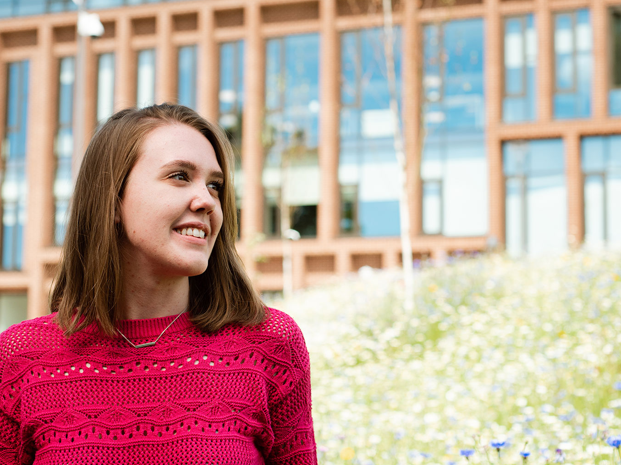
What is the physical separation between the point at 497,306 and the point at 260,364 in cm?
898

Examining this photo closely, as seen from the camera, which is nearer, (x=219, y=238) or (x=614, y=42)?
(x=219, y=238)

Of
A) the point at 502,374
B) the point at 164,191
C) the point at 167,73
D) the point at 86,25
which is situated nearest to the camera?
the point at 164,191

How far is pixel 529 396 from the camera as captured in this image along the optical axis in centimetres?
606

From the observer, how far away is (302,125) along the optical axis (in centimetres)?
2533

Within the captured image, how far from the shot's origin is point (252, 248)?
75.6 ft

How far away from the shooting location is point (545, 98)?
23321mm

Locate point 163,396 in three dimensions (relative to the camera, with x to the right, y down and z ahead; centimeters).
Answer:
(-40, 44, 199)

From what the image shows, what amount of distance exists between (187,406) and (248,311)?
337mm

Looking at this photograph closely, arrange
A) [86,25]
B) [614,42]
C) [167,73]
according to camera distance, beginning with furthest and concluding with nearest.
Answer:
1. [167,73]
2. [614,42]
3. [86,25]

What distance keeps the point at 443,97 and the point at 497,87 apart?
182cm

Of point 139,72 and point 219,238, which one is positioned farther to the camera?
point 139,72

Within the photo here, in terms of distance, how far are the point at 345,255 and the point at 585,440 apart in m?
20.3

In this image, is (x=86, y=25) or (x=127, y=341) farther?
(x=86, y=25)

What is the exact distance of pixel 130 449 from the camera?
193 centimetres

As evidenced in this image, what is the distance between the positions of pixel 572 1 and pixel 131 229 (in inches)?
968

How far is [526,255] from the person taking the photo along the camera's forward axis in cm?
1826

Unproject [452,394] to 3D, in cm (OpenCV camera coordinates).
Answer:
(127, 146, 652)

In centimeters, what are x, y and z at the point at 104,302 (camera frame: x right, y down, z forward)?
(-57, 20, 206)

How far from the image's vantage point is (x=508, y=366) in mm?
6985

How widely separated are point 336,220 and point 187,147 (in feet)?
75.9

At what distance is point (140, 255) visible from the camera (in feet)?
6.87

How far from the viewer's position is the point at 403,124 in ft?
77.1
